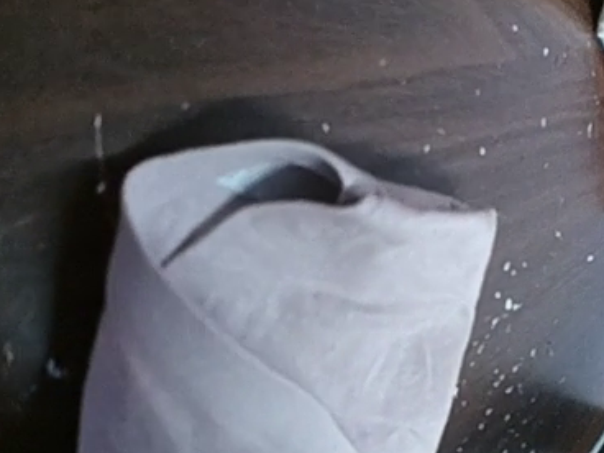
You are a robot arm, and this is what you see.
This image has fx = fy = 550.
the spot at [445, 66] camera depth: 5.2 inches
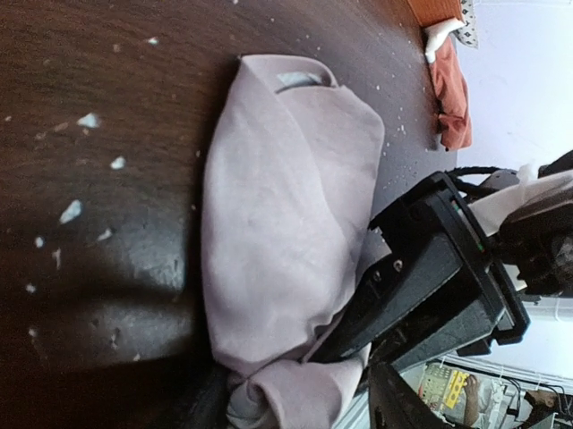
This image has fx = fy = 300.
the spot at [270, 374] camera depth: 3.5 inches
